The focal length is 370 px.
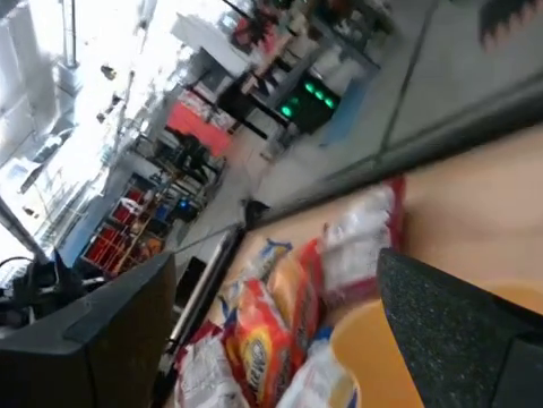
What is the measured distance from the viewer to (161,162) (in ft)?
16.210

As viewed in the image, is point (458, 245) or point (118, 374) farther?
point (458, 245)

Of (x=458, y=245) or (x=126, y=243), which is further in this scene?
(x=126, y=243)

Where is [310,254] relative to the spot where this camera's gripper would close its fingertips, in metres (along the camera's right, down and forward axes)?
(0.041, 0.038, 0.307)

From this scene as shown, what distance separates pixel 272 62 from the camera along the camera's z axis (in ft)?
11.721

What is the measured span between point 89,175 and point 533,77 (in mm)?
4571

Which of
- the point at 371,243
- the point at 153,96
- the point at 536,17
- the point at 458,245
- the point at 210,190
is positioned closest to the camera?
the point at 458,245

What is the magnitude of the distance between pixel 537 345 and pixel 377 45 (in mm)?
3990

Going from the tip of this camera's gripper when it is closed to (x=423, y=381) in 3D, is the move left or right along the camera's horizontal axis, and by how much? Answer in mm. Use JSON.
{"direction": "right", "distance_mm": 33}

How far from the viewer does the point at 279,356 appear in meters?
0.341

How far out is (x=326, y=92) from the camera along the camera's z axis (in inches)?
135.80

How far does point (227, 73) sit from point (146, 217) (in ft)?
7.470

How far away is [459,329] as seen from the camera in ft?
0.240

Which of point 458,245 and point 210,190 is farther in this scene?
point 210,190

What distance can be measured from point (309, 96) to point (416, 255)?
325.8 cm

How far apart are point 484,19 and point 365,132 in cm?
95.6

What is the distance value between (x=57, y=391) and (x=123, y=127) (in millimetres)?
5085

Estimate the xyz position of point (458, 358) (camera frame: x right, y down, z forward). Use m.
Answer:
(0.036, 0.030, 0.074)

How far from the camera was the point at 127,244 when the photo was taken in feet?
15.637

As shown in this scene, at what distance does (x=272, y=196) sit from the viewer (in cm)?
391.2

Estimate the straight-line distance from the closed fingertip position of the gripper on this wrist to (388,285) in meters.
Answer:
0.031

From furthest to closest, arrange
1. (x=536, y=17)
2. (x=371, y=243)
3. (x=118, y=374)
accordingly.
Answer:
(x=536, y=17) → (x=371, y=243) → (x=118, y=374)

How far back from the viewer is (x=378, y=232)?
34.7 cm

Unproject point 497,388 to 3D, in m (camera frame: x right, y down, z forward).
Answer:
(0.038, 0.031, 0.065)

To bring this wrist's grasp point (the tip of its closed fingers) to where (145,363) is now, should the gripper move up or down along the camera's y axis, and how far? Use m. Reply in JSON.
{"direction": "down", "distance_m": 0.018}

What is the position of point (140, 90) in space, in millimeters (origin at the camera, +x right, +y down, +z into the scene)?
(-1671, -1455, 4586)

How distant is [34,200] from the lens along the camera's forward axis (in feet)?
14.175
